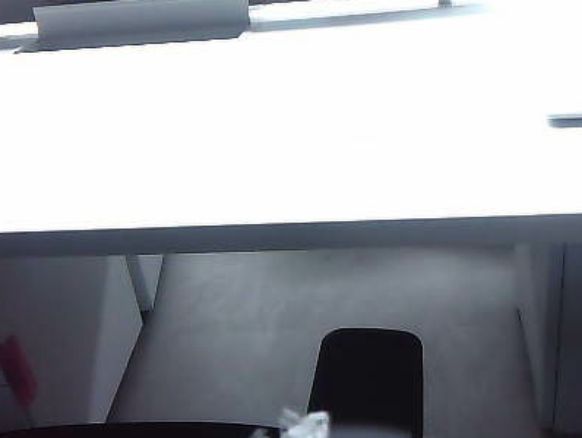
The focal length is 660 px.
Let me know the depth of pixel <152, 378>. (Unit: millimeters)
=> Around 1472 millimeters
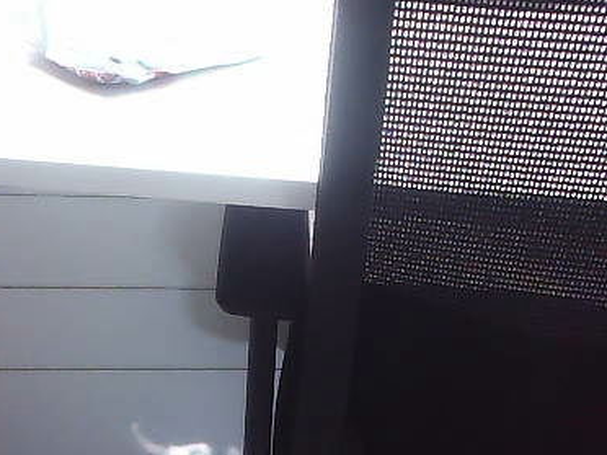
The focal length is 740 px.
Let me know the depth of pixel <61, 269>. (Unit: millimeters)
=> Around 921 millimeters
